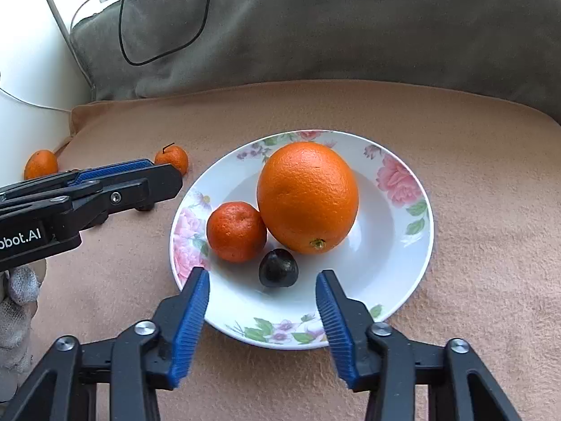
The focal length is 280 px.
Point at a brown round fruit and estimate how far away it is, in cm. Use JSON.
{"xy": [234, 228], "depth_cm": 17.3}
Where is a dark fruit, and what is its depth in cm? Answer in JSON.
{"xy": [279, 269], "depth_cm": 16.2}
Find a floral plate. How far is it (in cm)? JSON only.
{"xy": [379, 263], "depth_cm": 15.9}
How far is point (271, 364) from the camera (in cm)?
14.4
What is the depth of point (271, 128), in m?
0.297
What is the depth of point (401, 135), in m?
0.243
